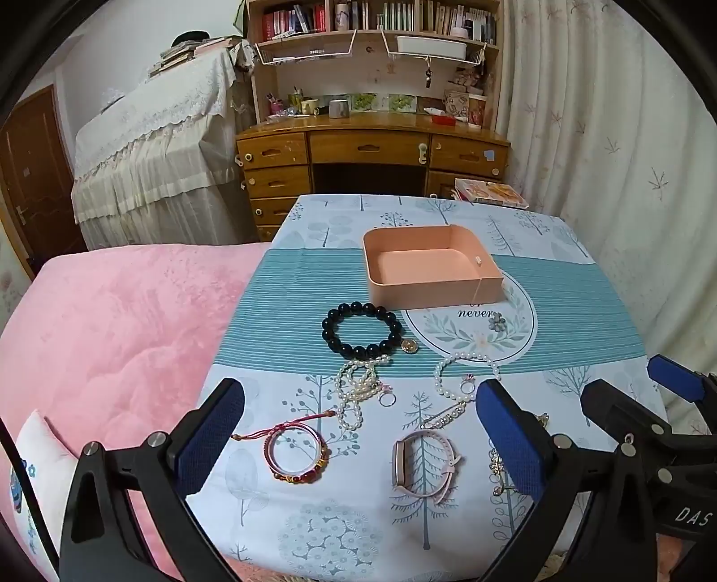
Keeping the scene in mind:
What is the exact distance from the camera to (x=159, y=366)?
0.436 metres

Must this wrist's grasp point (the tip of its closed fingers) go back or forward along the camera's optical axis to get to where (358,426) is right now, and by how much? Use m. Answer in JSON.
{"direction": "forward", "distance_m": 0.121}

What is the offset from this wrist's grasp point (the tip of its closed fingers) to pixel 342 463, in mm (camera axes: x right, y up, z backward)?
(-13, -114, -95)

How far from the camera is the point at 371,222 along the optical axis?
1.650ft

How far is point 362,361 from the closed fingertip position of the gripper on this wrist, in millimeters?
172

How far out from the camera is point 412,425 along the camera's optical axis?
0.822 ft

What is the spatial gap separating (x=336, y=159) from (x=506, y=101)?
831mm

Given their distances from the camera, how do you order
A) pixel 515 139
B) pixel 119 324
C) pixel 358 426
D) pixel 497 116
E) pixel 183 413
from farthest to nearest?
pixel 497 116, pixel 515 139, pixel 119 324, pixel 183 413, pixel 358 426

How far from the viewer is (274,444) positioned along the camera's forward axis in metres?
0.238

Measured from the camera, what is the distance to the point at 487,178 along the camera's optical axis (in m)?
0.996

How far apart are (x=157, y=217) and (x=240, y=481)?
4.896 ft

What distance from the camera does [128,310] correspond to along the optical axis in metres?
0.532

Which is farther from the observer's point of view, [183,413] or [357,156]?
[357,156]

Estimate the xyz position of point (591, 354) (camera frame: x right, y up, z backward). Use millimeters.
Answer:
(335, -72, -281)

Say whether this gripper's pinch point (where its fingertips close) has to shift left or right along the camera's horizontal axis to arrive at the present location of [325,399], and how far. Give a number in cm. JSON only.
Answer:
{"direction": "left", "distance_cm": 3.2}

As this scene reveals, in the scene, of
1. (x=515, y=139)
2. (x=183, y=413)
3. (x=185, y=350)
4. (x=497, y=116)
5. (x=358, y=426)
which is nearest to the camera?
(x=358, y=426)

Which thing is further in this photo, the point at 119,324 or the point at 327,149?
the point at 327,149

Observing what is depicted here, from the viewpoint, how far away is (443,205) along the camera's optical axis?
0.550 m

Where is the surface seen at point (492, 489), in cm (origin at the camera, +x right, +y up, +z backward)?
(12.9, -17.6, -19.4)

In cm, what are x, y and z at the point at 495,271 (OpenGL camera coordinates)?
(18.9, 4.4, -33.9)

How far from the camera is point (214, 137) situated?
3.194 ft

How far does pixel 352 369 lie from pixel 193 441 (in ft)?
0.764

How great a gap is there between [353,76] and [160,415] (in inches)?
65.81

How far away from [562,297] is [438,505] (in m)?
0.365

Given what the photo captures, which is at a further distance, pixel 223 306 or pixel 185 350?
pixel 223 306

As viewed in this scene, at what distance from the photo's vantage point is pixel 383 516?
0.188m

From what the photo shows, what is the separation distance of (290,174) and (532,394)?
1193 mm
